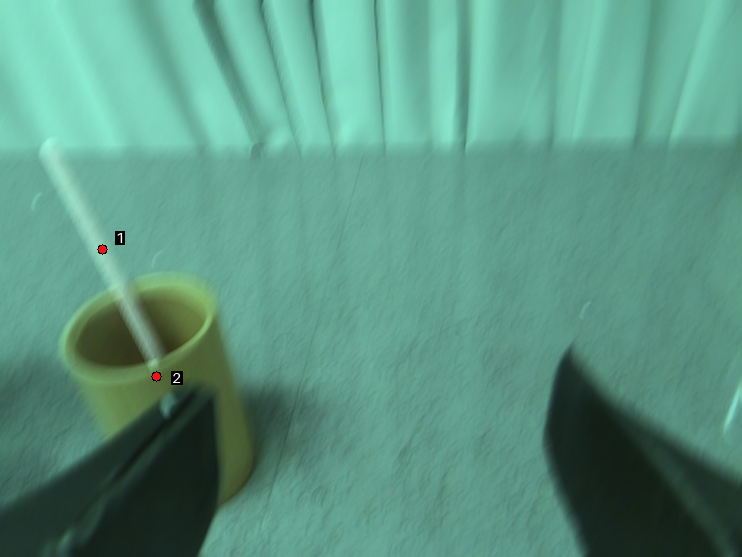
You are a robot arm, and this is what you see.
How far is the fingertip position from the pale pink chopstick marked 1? 0.263 m.
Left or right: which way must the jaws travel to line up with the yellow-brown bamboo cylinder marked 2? Left.
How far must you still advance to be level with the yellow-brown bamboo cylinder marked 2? 0.151 m.
